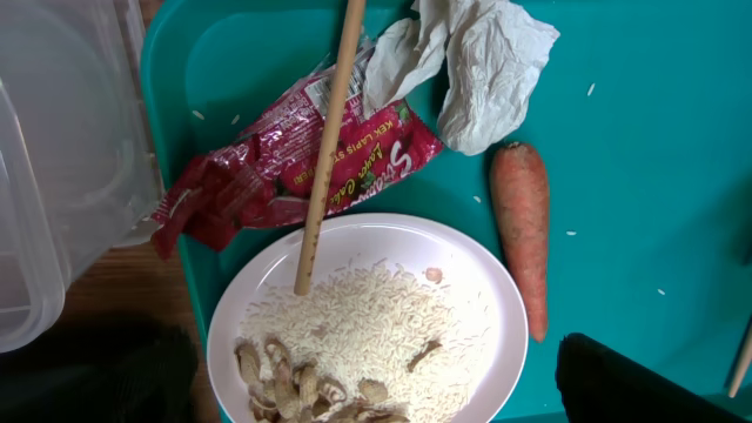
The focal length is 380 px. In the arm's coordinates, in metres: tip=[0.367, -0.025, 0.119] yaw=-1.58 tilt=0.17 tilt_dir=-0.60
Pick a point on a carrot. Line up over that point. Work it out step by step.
Carrot: at (518, 169)
Going straight down, the gripper lands at: (356, 218)
Offset right in the picture: about 0.080 m
Offset up in the picture: about 0.024 m
Picture right, in the arm's axes = (cos(yaw), sin(yaw)) = (cos(-1.58), sin(-1.58)) = (-0.009, -1.000)
Picture up, in the arm's axes = (-sin(yaw), cos(yaw)) = (1.000, -0.009)
Move = offset right * picture right + offset up * picture up = 0.080 * (-0.009, -1.000) + 0.024 * (1.000, -0.009) = (0.023, -0.080) m
Goal = tip + move = (0.367, -0.025) + (0.023, -0.080) = (0.390, -0.105) m
Length of the move = sqrt(0.023^2 + (-0.080)^2) = 0.083 m
Lined up before the move (within 0.02 m)? 0.083 >= 0.02, so no
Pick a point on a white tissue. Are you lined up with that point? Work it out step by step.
White tissue: at (499, 40)
Going straight down, the gripper lands at: (356, 218)
Offset right in the picture: about 0.050 m
Offset up in the picture: about 0.078 m
Picture right, in the arm's axes = (cos(yaw), sin(yaw)) = (cos(-1.58), sin(-1.58)) = (-0.009, -1.000)
Picture up, in the arm's axes = (-sin(yaw), cos(yaw)) = (1.000, -0.009)
Move = offset right * picture right + offset up * picture up = 0.050 * (-0.009, -1.000) + 0.078 * (1.000, -0.009) = (0.078, -0.051) m
Goal = tip + move = (0.367, -0.025) + (0.078, -0.051) = (0.445, -0.076) m
Length of the move = sqrt(0.078^2 + (-0.051)^2) = 0.093 m
Lined up (within 0.02 m)? 0.093 >= 0.02, so no
